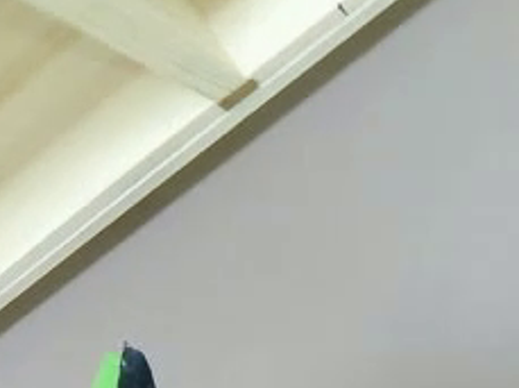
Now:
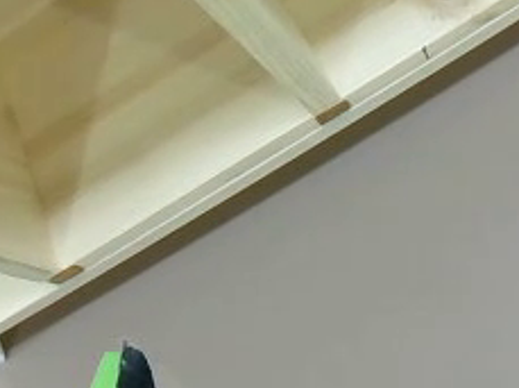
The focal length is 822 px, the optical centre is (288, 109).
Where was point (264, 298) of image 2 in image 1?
[189, 314]
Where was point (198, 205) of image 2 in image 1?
[94, 220]
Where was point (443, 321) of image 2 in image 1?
[400, 323]
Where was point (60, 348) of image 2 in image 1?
out of view
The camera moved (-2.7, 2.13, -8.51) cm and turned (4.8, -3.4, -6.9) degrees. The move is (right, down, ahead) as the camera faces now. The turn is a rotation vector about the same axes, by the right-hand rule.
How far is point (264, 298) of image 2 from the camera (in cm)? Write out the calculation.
Match in image 1: (189, 314)
Lens distortion: small
Without the rotation = (189, 314) rotated by (-4.8, 3.4, 6.9) degrees = (208, 376)
Parallax in y = 376 - 298 = 78 px
Pixels from centre = 376 - 109 = 267 px
Depth = (focal length · move down - pixels from centre · move ahead) / parallax = (822 · 2.13 - 267 · (-8.51)) / 78 = (1750.86 - (-2272.17)) / 78 = 4023.03 / 78 = 51.6 cm
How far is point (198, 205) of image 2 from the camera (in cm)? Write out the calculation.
Match in image 1: (94, 220)
Lens distortion: too large to triangulate
Depth ≈ 48.3 cm
